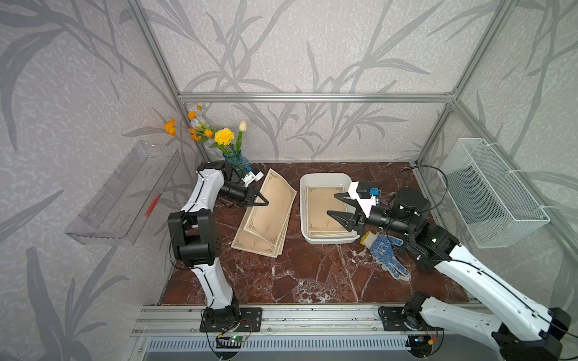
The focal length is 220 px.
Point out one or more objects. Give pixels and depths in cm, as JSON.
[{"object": "red pen", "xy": [154, 201], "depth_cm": 68.4}, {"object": "blue dotted work glove", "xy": [382, 247], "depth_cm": 91.1}, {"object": "yellow orange flower bouquet", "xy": [201, 127], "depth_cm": 101.4}]
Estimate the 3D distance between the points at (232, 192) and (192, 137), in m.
0.48
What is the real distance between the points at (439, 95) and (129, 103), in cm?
118.9
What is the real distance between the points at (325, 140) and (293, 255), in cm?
60.7
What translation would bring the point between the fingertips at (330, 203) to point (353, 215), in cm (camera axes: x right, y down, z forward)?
4.7, 2.1, -6.9
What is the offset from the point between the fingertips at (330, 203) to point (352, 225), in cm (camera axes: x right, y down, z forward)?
4.5, 4.6, -6.0
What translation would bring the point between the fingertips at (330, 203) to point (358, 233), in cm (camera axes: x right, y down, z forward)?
6.6, 7.2, -4.1
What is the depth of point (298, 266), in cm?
87.1
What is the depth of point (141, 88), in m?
0.78
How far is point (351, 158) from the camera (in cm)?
125.9
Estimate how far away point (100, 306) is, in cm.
62.7
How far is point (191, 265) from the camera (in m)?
0.54
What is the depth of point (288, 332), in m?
0.74
